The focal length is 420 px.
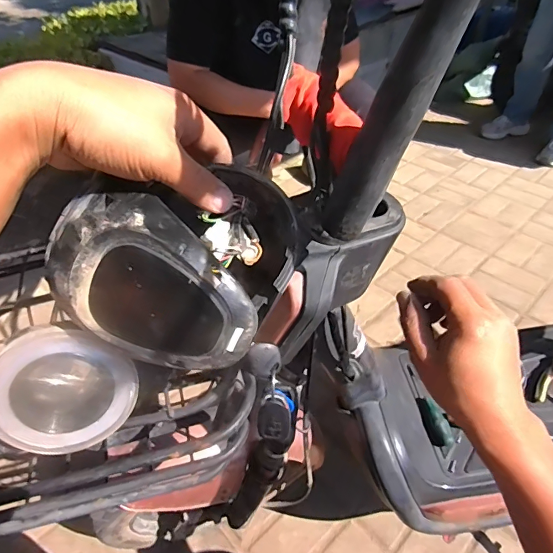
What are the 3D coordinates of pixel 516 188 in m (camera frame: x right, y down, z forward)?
(0.947, -0.349, 1.657)

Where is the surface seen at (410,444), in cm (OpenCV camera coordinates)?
(19.2, 24.0, 60.3)

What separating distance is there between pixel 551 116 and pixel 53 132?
7.015ft

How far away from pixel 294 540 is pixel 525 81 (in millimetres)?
2037

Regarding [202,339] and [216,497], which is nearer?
[202,339]

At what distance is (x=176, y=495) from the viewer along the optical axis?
57.8cm

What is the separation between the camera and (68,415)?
30.4 cm

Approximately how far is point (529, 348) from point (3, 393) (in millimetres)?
793

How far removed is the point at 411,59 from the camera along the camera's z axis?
0.223m

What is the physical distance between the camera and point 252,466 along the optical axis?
1.856 ft

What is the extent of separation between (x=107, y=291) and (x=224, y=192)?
0.096m

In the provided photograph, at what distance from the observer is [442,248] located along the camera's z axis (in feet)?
4.809

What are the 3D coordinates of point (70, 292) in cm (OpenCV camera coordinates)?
(-12.3, 1.0, 25.1)

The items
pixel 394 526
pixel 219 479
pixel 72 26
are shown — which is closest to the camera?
pixel 219 479

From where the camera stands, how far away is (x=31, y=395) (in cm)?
29.0

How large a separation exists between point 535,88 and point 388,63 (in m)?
0.795

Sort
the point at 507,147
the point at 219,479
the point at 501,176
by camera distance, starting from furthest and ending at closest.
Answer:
the point at 507,147 > the point at 501,176 > the point at 219,479

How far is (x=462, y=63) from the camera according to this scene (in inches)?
89.83

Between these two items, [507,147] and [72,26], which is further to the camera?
[72,26]

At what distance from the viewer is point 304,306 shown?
0.369 m

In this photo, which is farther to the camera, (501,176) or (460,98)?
(460,98)

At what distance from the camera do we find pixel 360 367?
1.789 ft

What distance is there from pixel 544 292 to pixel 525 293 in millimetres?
57
